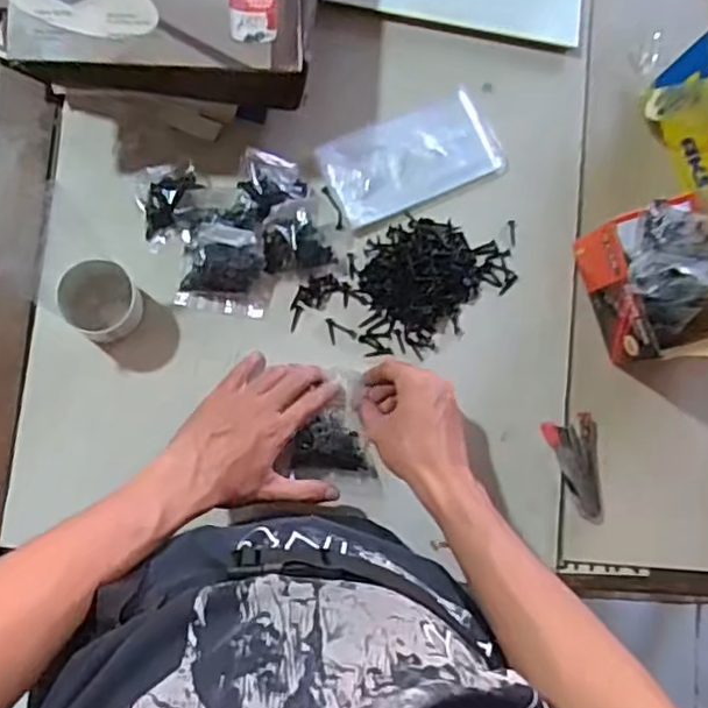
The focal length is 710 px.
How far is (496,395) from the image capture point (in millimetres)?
650

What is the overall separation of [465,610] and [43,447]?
371mm

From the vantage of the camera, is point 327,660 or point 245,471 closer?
point 327,660

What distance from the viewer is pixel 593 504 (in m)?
0.649

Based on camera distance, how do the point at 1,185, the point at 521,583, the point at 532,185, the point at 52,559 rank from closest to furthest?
1. the point at 52,559
2. the point at 521,583
3. the point at 1,185
4. the point at 532,185

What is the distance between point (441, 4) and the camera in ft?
2.232

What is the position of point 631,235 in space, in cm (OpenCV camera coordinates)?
(23.2, -9.9, 60.5)

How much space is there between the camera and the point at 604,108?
2.277 ft

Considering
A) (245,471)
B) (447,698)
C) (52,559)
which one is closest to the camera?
(447,698)

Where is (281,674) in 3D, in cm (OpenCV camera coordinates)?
(-3.0, 13.1, 28.8)

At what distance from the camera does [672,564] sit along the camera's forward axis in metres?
0.659

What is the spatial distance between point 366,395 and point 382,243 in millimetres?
137

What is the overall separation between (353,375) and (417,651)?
33.9 cm

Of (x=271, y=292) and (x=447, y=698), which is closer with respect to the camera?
(x=447, y=698)

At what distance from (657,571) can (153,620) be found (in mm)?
503

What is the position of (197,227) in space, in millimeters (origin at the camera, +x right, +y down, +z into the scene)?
(-132, -107, 601)

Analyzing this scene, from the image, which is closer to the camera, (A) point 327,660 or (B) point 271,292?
(A) point 327,660

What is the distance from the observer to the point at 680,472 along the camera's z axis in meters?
0.667

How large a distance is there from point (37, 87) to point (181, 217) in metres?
0.172

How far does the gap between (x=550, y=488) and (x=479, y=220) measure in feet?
0.824

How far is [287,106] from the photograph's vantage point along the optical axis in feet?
2.028

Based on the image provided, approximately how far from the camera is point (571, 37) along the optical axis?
0.693 m

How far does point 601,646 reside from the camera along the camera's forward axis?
38.5 cm
